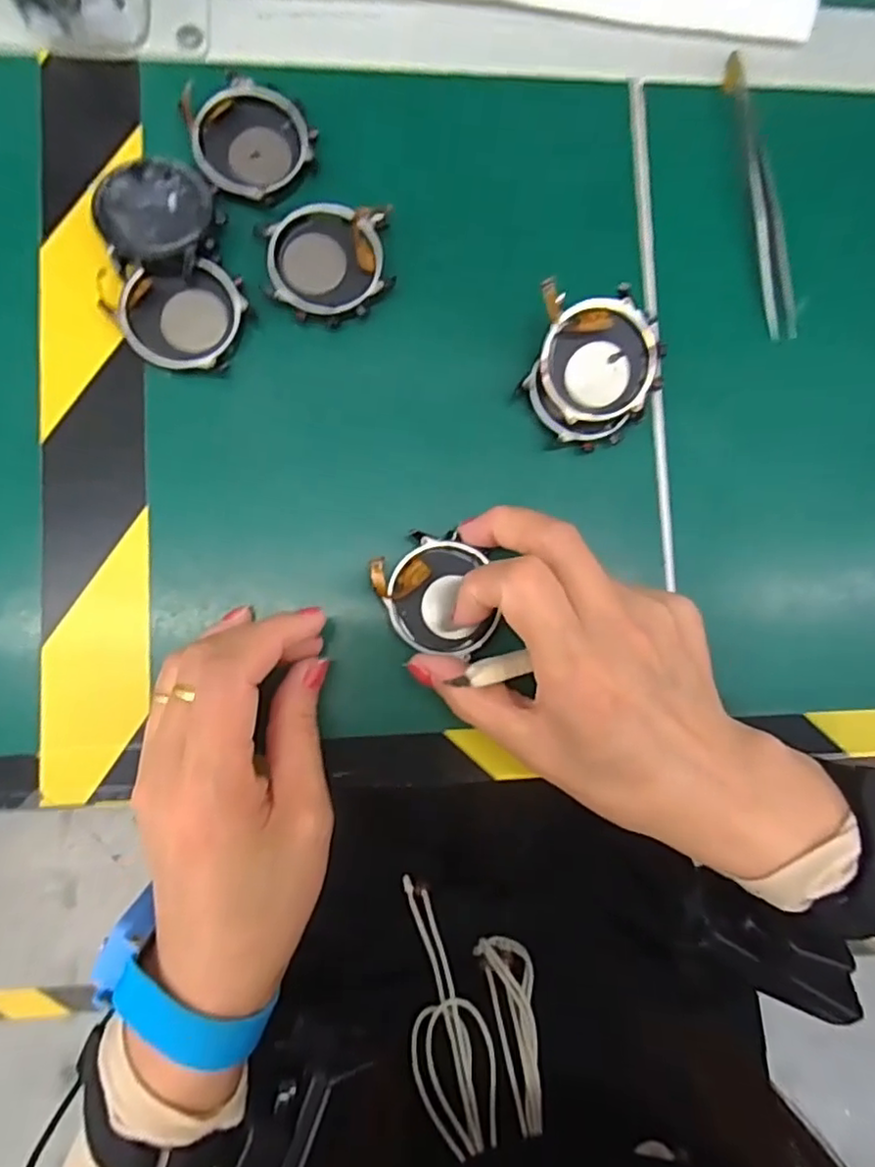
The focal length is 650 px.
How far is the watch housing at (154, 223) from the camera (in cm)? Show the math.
Opposite edges: (91, 214), (216, 214)
Real span across the line of sight ≈ 4.9 cm
Span in the image = 216 − 91 = 125 px
Depth = focal length × real span / span in the image = 650 × 4.9 / 125 = 25.5 cm
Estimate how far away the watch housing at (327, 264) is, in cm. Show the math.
Opposite edges: (265, 264), (384, 264)
Real span across the line of sight ≈ 4.8 cm
Span in the image = 384 − 265 = 119 px
Depth = focal length × real span / span in the image = 650 × 4.8 / 119 = 26.2 cm
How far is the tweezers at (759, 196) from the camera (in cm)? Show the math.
Opposite edges: (735, 52), (786, 339)
Real span across the line of sight ≈ 12.8 cm
Span in the image = √((786 − 735)² + (339 − 52)²) = 291 px
Depth = focal length × real span / span in the image = 650 × 12.8 / 291 = 28.6 cm
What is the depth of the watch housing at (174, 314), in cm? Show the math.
Opposite edges: (102, 307), (248, 307)
Real span across the line of sight ≈ 5.7 cm
Span in the image = 248 − 102 = 146 px
Depth = focal length × real span / span in the image = 650 × 5.7 / 146 = 25.4 cm
